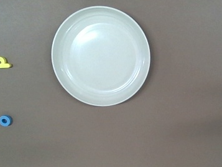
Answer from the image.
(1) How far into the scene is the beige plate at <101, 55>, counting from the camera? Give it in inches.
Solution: ~20.3 in
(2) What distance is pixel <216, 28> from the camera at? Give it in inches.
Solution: ~19.1 in
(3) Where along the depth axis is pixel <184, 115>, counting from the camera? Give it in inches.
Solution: ~20.6 in
